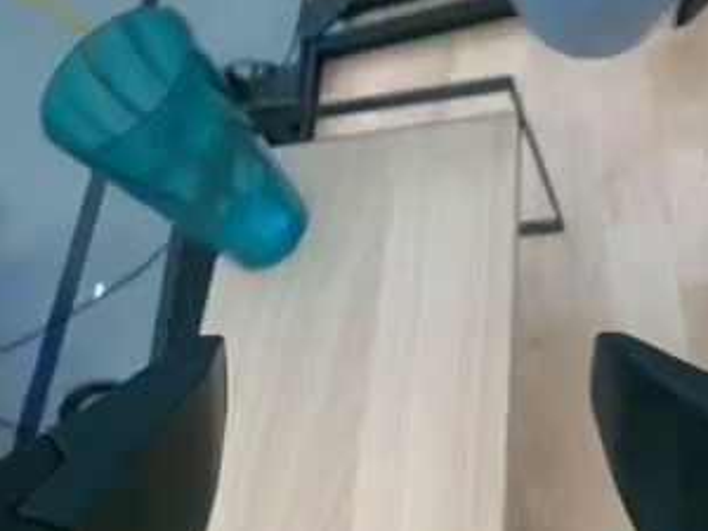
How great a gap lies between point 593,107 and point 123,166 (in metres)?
0.398

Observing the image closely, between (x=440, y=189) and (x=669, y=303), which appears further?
(x=669, y=303)

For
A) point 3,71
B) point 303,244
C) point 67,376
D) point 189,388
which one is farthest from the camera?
point 3,71

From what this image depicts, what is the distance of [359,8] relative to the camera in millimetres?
761

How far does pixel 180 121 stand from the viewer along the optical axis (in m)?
0.367

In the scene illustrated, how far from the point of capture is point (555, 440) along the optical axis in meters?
0.506

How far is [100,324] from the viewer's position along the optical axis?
189.1 cm

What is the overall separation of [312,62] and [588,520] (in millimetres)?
485

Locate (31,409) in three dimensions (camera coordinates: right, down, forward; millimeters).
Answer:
(-782, 348, 1848)

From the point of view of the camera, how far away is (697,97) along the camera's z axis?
22.94 inches

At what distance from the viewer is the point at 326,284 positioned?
1.490 ft

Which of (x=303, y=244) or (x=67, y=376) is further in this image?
(x=67, y=376)

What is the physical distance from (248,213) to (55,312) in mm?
1692

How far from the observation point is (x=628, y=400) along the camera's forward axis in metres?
0.096

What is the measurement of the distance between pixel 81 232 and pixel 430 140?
5.842 ft

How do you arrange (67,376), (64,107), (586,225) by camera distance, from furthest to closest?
(67,376)
(586,225)
(64,107)

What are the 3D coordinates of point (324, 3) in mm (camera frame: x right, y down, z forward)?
(-30, -268, 773)

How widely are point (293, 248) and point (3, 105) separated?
2393mm

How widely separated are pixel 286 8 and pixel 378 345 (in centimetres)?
192.7

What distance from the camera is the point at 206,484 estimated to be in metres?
0.096

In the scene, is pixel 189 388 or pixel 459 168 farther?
pixel 459 168

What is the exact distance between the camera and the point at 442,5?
2.346 feet

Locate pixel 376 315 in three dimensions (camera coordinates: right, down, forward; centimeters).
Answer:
(1.2, 2.7, 43.1)
